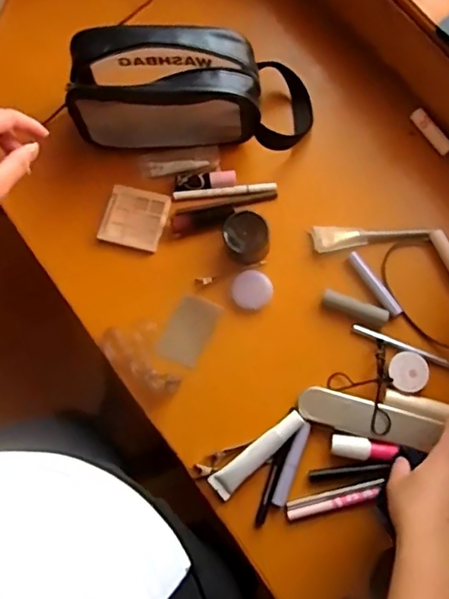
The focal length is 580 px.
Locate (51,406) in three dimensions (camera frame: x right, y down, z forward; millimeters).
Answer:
(-309, 190, 1091)

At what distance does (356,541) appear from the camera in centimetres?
60.7

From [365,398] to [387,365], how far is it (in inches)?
1.69

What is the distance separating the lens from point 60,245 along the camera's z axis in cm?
69.9

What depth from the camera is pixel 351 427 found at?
2.033 feet

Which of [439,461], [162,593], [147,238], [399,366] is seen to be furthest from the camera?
[147,238]

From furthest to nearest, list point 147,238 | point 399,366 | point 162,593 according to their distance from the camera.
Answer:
point 147,238 → point 399,366 → point 162,593

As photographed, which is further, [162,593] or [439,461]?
[439,461]

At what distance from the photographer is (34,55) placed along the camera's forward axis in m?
0.77

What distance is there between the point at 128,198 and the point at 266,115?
211 mm

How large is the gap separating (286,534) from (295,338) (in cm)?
20.3

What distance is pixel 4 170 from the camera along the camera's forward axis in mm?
460

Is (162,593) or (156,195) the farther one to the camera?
(156,195)

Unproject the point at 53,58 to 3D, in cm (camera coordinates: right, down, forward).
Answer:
(-22.9, -32.4, 77.4)

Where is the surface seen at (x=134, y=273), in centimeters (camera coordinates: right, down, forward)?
(-10.5, -3.1, 69.2)

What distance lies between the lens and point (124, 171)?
700 millimetres

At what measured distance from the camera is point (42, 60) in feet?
2.54

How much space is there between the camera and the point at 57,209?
70.2cm

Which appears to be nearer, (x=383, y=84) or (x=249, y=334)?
(x=249, y=334)

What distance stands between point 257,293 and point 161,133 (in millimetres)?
219

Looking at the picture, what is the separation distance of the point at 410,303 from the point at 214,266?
230 millimetres

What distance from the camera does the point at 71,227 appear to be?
0.70 meters

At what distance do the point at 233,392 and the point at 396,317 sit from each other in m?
0.20
